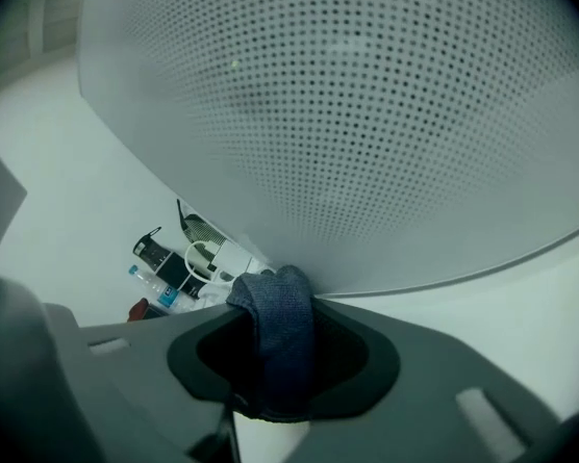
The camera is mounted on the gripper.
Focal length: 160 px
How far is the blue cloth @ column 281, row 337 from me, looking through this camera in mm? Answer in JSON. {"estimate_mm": 79}
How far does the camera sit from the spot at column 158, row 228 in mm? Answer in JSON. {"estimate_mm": 443}
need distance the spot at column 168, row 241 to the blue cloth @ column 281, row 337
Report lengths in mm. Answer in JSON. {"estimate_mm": 558}
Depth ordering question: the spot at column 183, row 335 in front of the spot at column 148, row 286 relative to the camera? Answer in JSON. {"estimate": true}
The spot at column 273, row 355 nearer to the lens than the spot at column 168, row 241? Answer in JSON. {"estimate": true}
